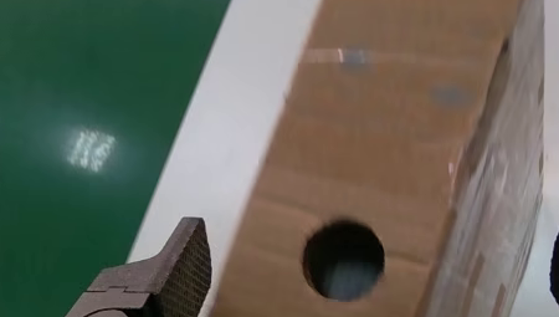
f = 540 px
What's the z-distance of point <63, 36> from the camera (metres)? Approx. 0.490 metres.
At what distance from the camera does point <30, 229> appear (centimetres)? Approx. 45.2 centimetres.
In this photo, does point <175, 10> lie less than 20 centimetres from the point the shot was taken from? No.
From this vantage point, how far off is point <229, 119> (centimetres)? Approx. 41.4 centimetres.
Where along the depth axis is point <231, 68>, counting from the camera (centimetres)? Approx. 42.3 centimetres.
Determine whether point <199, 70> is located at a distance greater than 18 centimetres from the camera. Yes.
